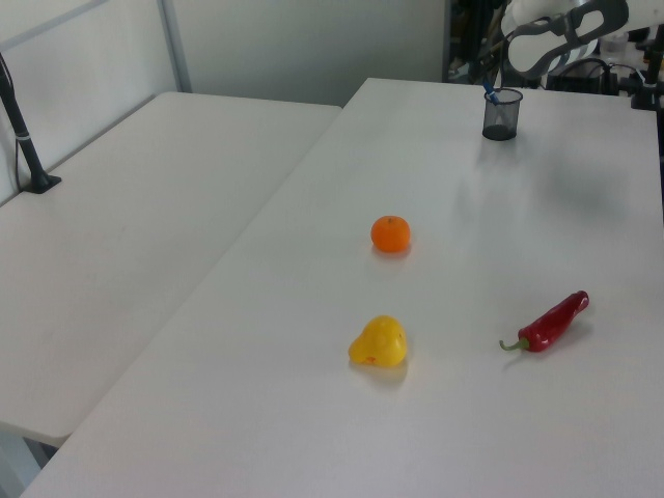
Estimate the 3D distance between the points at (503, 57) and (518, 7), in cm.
12.4
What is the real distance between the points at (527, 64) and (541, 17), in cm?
12.4
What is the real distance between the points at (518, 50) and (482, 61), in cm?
20.8
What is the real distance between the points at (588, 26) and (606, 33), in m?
0.031
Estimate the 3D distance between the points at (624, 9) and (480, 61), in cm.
39.9
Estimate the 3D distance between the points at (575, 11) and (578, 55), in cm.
14.7
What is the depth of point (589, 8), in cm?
104.4
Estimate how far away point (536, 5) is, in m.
1.208
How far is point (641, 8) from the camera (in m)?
0.997
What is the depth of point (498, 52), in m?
1.362
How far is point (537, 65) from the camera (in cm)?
116.5
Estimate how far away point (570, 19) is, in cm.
107.8
